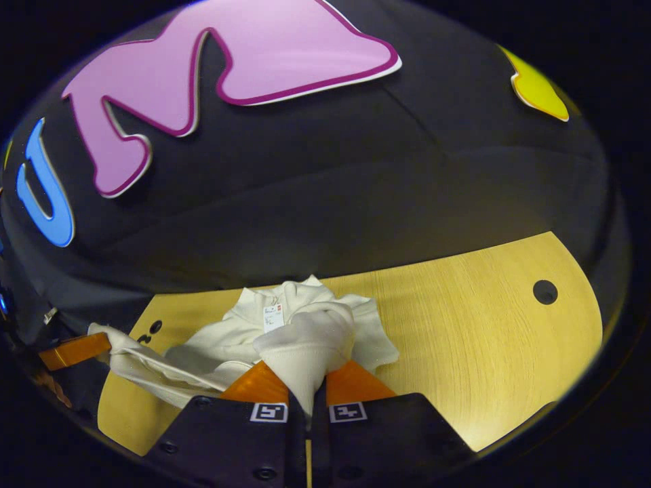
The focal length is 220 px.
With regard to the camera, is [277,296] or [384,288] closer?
[384,288]

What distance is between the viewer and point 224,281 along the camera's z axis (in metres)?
0.402

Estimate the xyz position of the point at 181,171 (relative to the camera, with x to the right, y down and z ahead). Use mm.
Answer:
(-151, -91, 184)

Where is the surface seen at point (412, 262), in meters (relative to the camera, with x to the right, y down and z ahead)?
(0.154, 0.036, 0.360)

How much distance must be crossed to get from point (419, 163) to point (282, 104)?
0.151m

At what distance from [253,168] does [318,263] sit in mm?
206

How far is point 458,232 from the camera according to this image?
0.295 metres

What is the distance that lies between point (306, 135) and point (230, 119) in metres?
0.072

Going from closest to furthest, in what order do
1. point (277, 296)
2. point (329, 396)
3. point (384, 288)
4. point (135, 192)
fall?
1. point (329, 396)
2. point (135, 192)
3. point (384, 288)
4. point (277, 296)

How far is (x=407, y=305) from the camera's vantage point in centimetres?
30.9

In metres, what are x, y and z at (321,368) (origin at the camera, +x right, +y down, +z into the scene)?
(0.000, 0.076, 0.101)

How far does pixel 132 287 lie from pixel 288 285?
1.635 ft

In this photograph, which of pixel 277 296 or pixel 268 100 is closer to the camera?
pixel 268 100

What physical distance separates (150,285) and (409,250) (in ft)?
2.010

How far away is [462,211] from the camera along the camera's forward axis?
0.260m

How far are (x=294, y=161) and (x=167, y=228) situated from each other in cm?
21.5

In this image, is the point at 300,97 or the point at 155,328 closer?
the point at 300,97

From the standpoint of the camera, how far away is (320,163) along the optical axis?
0.203 meters

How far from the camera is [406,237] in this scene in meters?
0.303

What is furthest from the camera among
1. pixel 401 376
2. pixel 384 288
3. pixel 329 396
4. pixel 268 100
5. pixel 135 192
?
pixel 384 288

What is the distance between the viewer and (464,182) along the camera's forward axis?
0.726 ft

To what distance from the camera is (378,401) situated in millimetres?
64

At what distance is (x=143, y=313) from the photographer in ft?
1.548
